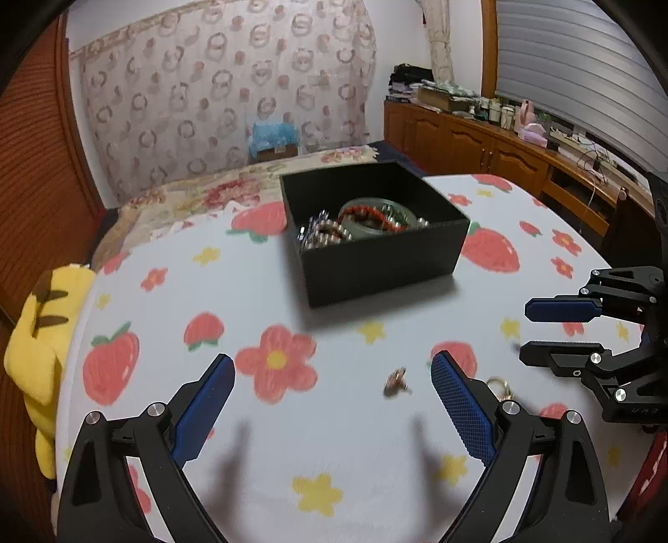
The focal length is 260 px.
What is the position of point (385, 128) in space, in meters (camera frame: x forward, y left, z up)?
(1.949, -0.459, 1.379)

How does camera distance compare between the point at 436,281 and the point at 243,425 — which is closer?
the point at 243,425

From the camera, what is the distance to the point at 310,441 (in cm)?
12.3

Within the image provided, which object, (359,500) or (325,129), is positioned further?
(325,129)

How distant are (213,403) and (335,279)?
4.35 inches

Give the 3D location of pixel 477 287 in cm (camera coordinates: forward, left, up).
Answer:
(19.6, -12.4, -0.3)

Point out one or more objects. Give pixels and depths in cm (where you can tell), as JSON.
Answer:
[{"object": "green bangle", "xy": [378, 219]}, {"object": "black box", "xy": [375, 267], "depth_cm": 17.4}, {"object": "thin ring", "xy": [499, 385]}, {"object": "loose earring", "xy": [396, 381], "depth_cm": 14.4}, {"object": "strawberry-print cloth", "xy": [267, 472], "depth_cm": 11.0}]

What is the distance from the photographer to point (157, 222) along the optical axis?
0.824 m

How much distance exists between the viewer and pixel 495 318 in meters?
0.173

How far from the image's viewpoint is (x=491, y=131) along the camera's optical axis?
1.023 m

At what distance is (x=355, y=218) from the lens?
20.8cm

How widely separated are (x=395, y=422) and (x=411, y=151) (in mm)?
2074

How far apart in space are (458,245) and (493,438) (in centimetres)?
15.5

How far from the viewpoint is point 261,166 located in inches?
45.48

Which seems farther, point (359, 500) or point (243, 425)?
point (243, 425)

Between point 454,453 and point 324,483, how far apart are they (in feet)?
0.242

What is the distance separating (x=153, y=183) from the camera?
153.6 centimetres

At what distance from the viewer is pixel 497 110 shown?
1.141m
